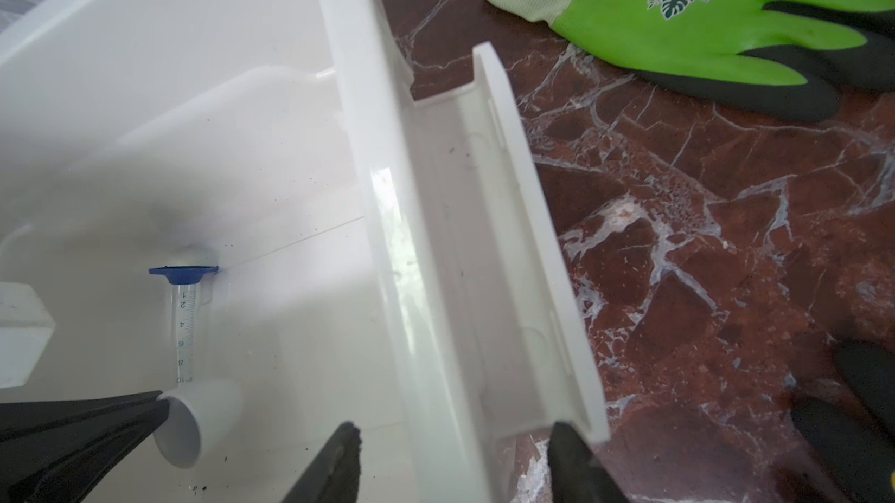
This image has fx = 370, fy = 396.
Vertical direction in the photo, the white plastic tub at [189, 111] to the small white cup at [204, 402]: down.
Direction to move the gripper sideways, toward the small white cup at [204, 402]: left.
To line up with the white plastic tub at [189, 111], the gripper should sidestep left.
